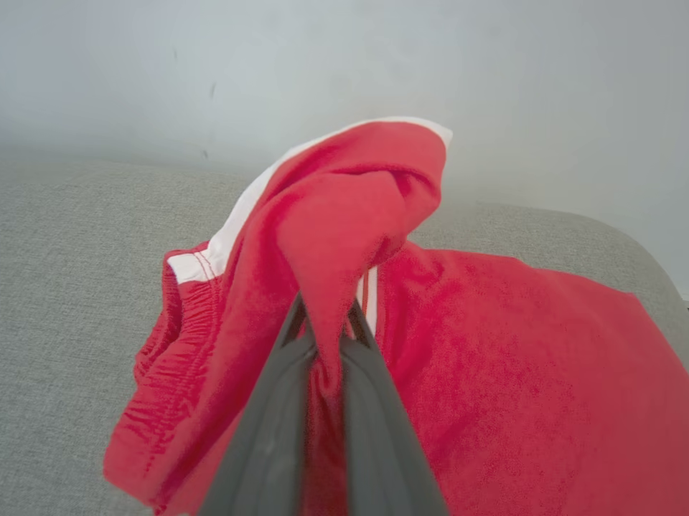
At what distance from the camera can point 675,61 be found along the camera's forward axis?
362 mm

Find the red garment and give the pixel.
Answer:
(338,214)

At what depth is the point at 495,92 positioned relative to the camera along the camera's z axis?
40.2cm

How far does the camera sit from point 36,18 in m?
0.327

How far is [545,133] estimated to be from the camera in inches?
17.56

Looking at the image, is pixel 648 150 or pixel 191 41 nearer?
pixel 191 41

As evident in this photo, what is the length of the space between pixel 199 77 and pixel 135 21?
0.249ft

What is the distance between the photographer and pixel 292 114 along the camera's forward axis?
42.5 centimetres

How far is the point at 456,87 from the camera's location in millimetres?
398

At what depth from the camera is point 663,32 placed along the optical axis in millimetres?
341

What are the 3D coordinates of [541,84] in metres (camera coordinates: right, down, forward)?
(0.221, -0.195, 0.393)

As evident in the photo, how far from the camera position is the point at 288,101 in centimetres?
41.3

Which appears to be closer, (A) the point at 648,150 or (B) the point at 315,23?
(B) the point at 315,23

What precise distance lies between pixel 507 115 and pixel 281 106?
27.1 centimetres

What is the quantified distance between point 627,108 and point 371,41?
0.315 meters

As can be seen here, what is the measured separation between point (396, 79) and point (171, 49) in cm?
24.1

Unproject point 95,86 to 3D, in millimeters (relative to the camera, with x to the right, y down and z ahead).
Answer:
(-285, -197, 390)

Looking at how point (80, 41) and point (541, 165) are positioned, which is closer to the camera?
point (80, 41)
